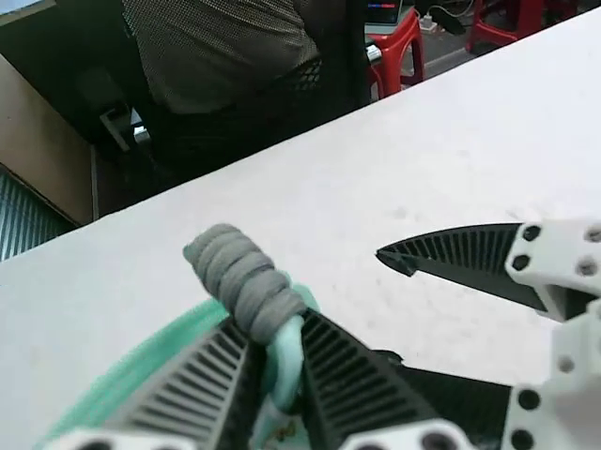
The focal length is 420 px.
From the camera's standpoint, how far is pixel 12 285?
501 millimetres

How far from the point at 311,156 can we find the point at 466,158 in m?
0.181

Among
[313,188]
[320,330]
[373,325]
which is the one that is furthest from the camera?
[313,188]

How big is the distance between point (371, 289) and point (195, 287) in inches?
7.07

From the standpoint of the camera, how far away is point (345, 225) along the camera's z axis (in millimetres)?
445

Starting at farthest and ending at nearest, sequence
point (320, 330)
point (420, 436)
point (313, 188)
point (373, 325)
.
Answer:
point (313, 188)
point (373, 325)
point (320, 330)
point (420, 436)

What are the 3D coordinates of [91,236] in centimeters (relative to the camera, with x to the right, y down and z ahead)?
(-25.9, 1.3, 52.5)

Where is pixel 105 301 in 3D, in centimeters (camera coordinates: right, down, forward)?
(-20.8, 8.0, 45.2)

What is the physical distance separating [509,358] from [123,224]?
0.441 meters

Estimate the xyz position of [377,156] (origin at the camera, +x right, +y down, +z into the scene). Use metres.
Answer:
(0.089, -0.084, 0.503)

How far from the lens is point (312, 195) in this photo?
0.485 metres

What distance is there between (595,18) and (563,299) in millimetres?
641

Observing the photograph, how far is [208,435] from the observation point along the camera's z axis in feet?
0.258

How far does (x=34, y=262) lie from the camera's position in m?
0.519

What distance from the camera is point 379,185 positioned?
1.545 feet

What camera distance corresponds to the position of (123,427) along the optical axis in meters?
0.077

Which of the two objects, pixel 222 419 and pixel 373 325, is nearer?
pixel 222 419

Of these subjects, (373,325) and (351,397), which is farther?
(373,325)

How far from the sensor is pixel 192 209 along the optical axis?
514 millimetres

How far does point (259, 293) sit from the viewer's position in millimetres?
104

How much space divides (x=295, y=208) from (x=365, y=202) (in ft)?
0.259

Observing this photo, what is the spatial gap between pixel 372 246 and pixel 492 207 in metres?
0.124
